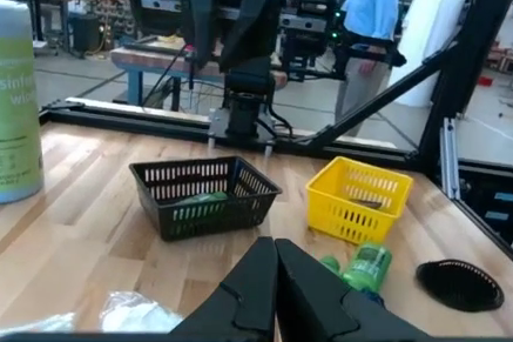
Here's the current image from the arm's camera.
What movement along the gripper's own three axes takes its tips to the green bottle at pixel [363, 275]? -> Right: 10.7 centimeters; down: 14.2 centimeters; forward: 22.4 centimeters.
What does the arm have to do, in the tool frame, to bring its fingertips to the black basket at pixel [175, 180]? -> Left: 9.6 centimeters; down: 9.2 centimeters; forward: 36.8 centimeters.
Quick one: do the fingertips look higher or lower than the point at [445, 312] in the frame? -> Higher.
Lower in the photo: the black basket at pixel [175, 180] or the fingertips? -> The fingertips.
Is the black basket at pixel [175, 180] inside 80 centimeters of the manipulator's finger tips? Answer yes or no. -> Yes.
